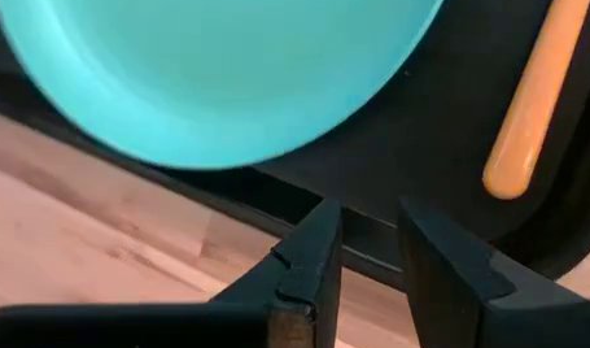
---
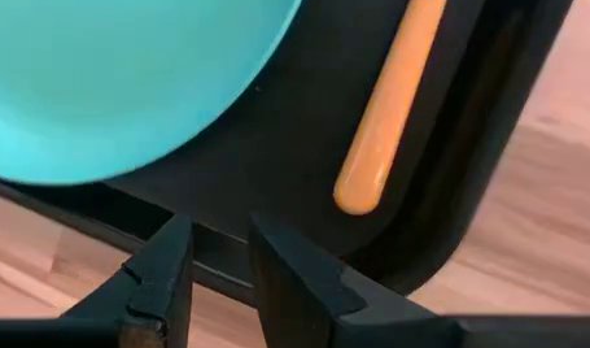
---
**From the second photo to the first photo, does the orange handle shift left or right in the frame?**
right

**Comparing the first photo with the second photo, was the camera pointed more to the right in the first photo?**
no

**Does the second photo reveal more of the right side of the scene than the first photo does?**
yes

